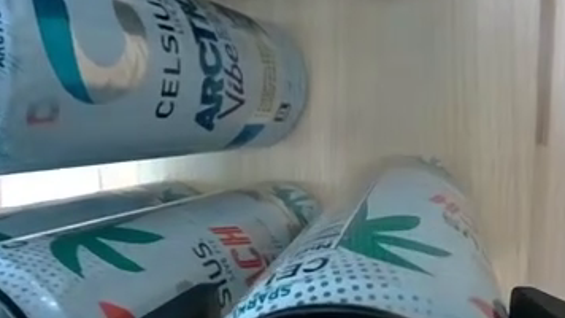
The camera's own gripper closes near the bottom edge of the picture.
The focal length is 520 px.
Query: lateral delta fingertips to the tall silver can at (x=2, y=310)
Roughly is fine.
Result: Maybe 7 cm to the left.
